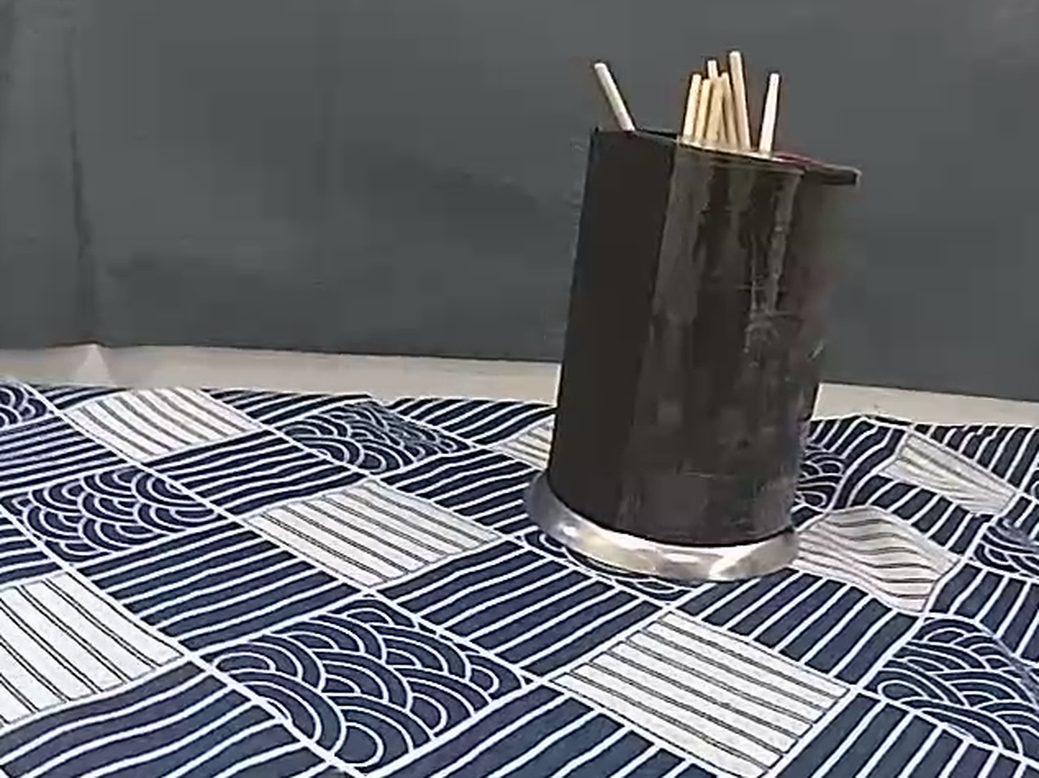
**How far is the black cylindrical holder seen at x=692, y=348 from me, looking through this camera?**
361mm

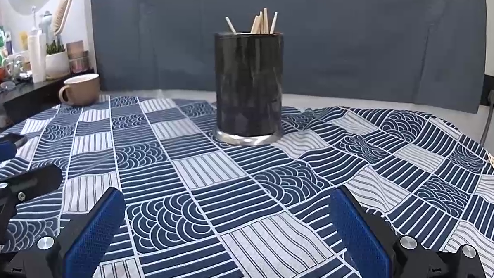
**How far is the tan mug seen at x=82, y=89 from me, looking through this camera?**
570mm

